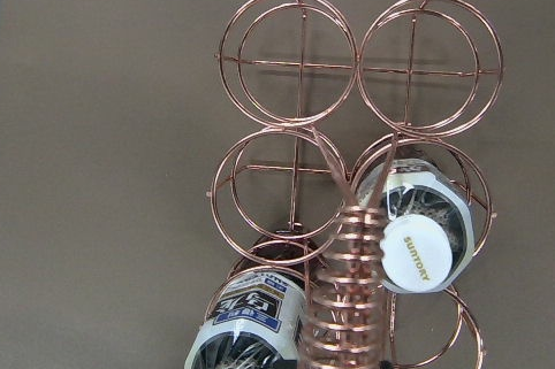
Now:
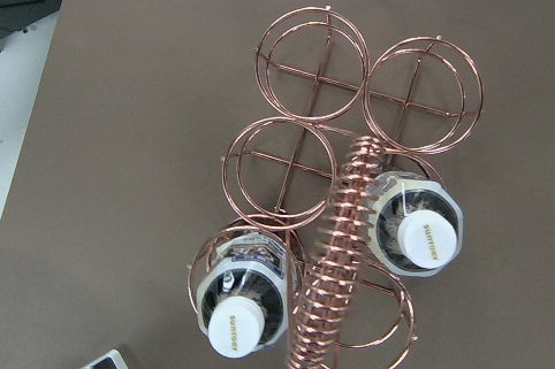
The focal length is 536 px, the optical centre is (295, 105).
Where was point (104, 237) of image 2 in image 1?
[100, 280]
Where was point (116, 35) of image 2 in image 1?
[70, 46]
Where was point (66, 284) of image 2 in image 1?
[67, 341]
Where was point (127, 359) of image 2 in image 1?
out of view
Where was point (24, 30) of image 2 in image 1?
out of view
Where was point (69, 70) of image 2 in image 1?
[23, 97]
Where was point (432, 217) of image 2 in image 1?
moved
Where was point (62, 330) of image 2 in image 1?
out of view
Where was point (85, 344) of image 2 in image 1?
out of view
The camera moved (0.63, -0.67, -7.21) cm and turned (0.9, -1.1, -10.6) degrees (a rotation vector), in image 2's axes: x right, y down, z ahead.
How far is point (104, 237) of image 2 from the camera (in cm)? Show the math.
In image 1: (100, 280)
Lens distortion: small
With the camera's turn undone = (100, 280) rotated by (-0.9, 1.1, 10.6) degrees = (81, 250)
Parallax in x = 81 − 104 = -23 px
Pixels from centre = 81 − 295 = -214 px
Depth = (focal length × move right − pixels from centre × move ahead) ÷ parallax = (536 × 0.63 − (-214) × (-7.21)) ÷ (-23) = (337.68 − 1542.94) ÷ (-23) = -1205.26 ÷ (-23) = 52.4 cm
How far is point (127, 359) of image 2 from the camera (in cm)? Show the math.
In image 1: out of view, so can't triangulate
Estimated depth ≈ 51.4 cm
